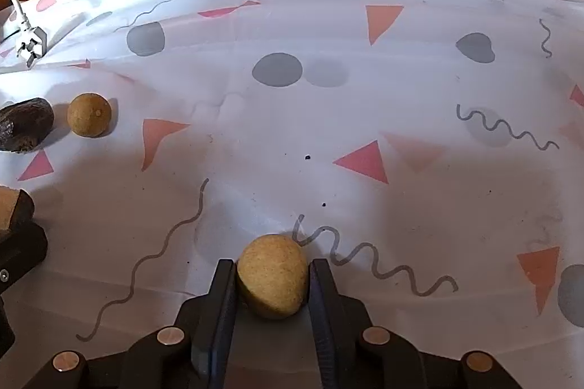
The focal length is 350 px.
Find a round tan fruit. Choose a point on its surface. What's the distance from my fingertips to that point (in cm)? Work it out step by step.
Where the fingertips would meet: pixel (273, 272), depth ≈ 12.9 cm
Round tan fruit: pixel (272, 275), depth ≈ 10.7 cm
Forward = object depth - fingertip depth = 10.7 - 12.9 = -2.2 cm
Right of the fingertips ≈ -0.1 cm
Down from the fingertips ≈ -0.5 cm
Straight-line distance = sqrt(forward^2 + right^2 + down^2) = sqrt((-2.2)^2 + (-0.1)^2 + (-0.5)^2) = 2.3 cm
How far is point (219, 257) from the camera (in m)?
0.129
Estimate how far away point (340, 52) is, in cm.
20.8
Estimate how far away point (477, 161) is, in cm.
14.8
